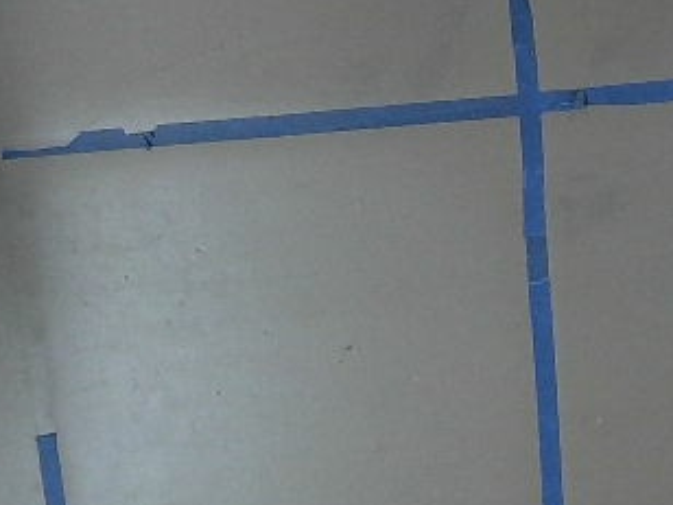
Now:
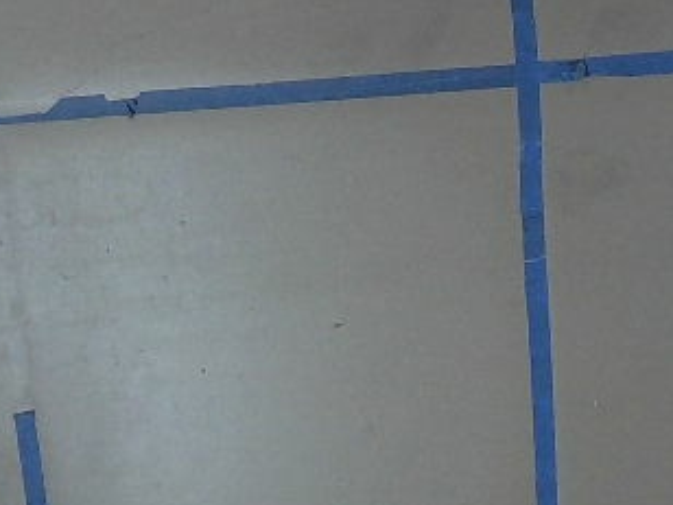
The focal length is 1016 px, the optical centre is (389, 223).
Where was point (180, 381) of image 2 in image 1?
[197, 403]
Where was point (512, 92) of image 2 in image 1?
[514, 122]
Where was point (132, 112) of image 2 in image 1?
[149, 145]
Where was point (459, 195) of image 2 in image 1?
[465, 221]
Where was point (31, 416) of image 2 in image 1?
[53, 438]
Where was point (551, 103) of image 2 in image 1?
[552, 132]
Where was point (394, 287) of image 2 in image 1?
[403, 310]
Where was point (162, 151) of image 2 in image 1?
[179, 182]
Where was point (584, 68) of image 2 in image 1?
[583, 98]
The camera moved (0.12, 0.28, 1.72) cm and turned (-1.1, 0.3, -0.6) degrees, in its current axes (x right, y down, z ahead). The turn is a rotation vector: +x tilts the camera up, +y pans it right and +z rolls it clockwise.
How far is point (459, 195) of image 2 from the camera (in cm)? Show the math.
In image 1: (465, 221)
Lens distortion: small
Without the rotation = (465, 221) rotated by (1.1, -0.3, 0.6) degrees = (460, 202)
Disparity in y = 202 - 195 = 7 px, too small to triangulate
Depth ≈ 46.4 cm
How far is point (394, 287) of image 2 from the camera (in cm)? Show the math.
In image 1: (403, 310)
Lens distortion: small
Without the rotation = (403, 310) rotated by (1.1, -0.3, 0.6) degrees = (397, 290)
Disparity in x = 397 - 394 = 3 px, too small to triangulate
Depth ≈ 47.2 cm
